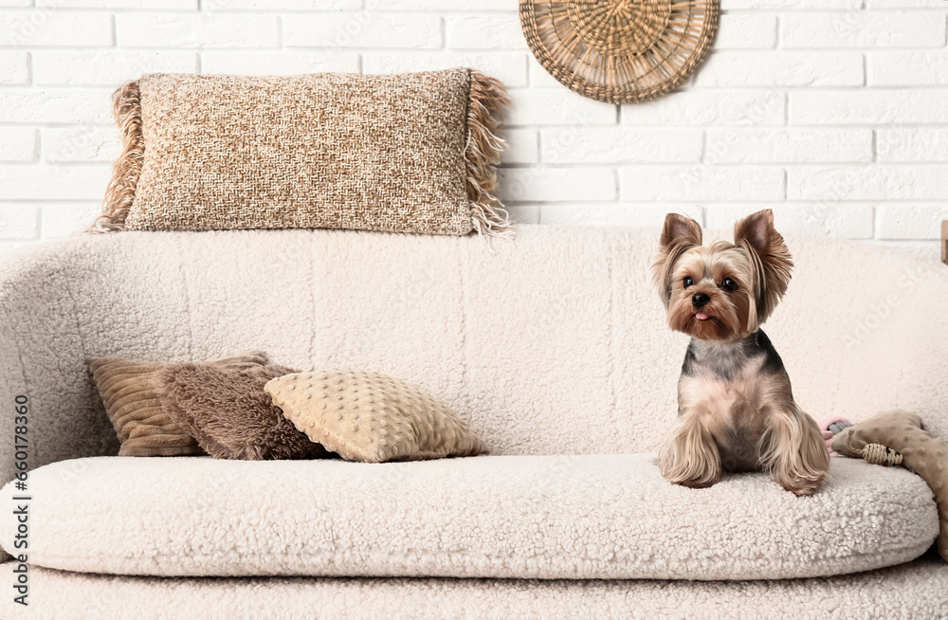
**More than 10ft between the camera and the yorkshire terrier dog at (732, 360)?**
no

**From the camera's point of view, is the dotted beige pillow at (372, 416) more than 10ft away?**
no

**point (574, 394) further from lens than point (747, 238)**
yes

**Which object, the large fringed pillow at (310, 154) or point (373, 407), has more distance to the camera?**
the large fringed pillow at (310, 154)

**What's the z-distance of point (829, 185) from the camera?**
5.9ft

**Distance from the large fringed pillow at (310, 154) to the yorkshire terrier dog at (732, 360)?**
2.6ft

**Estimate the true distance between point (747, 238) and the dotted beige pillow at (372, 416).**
1.7ft

